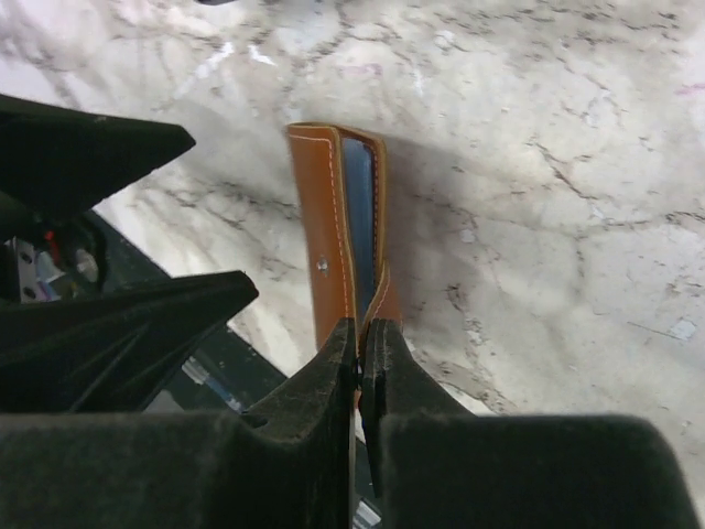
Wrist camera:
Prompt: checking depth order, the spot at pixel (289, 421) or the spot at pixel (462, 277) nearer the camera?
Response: The spot at pixel (289, 421)

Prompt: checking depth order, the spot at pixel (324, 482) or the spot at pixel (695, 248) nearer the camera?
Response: The spot at pixel (324, 482)

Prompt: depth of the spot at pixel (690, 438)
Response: 6 inches

